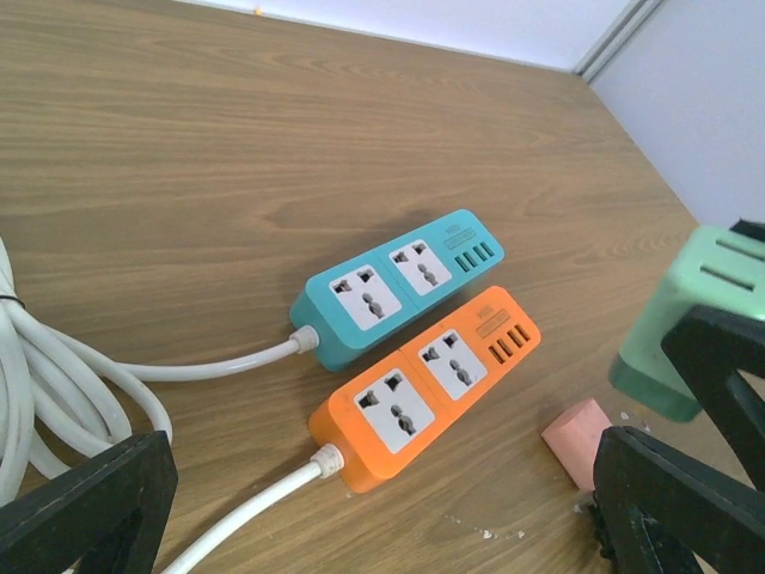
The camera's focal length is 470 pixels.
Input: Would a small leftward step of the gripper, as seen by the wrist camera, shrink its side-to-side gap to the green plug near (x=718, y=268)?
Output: no
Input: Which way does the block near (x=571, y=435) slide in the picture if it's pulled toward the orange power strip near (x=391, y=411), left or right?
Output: left
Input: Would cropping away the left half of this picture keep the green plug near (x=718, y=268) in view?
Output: yes
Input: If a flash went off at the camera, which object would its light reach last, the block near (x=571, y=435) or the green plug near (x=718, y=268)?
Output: the block
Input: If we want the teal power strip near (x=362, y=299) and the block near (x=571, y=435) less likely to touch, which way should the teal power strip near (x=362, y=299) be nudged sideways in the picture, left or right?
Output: left
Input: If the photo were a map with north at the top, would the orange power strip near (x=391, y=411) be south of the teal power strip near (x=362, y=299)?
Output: yes
